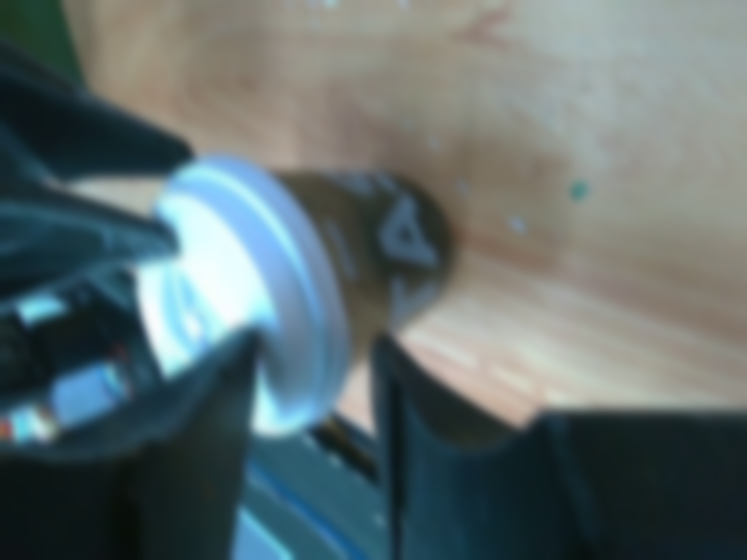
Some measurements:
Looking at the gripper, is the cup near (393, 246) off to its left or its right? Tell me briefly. For the cup near (393, 246), it's right.
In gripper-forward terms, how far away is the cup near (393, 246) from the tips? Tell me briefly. Something like 33 mm.
